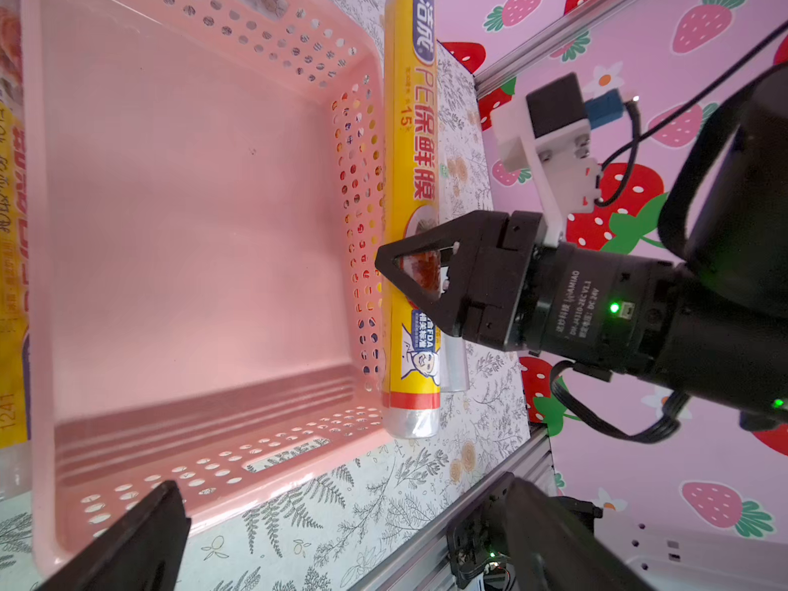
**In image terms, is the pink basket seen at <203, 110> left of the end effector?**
Yes

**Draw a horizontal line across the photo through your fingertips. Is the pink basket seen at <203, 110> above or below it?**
Above

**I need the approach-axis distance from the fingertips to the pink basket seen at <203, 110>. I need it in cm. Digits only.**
25.4

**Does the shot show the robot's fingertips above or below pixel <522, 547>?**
Above

